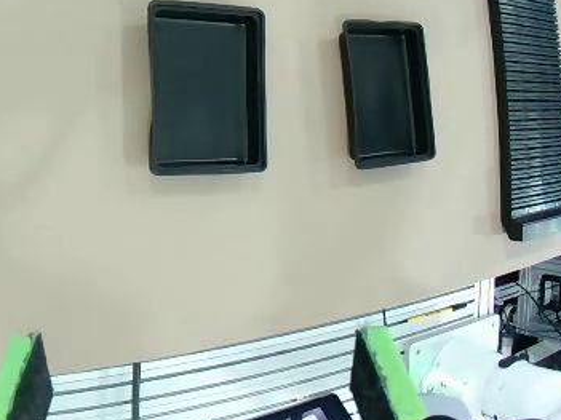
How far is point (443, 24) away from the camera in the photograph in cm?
82.0

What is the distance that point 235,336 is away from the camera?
69.5 centimetres

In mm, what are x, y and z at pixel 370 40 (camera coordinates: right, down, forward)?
(125, -226, 753)

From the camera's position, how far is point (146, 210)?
625mm

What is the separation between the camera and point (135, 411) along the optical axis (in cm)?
73.4

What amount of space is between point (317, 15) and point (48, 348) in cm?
52.0

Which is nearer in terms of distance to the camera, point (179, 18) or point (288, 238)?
point (179, 18)

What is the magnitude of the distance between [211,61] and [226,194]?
0.155 m

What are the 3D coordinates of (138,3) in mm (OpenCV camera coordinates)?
(-154, -228, 596)

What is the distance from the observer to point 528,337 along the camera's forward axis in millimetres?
2256

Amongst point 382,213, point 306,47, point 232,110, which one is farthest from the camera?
point 382,213

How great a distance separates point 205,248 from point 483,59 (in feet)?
1.777

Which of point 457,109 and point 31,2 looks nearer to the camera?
point 31,2

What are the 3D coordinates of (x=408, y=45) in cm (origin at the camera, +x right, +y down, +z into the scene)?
(18.4, -22.7, 77.7)

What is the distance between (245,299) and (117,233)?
0.180m

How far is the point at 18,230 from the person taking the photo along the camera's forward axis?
1.830ft

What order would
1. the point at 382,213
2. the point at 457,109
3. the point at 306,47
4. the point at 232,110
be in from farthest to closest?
the point at 457,109 > the point at 382,213 > the point at 306,47 > the point at 232,110

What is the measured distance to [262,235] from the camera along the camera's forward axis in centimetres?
69.9

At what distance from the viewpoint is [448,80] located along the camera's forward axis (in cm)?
83.1

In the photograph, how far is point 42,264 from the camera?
1.883ft

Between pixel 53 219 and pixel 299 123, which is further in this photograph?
pixel 299 123

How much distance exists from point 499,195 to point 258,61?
1.610ft

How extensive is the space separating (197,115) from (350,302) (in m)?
0.329
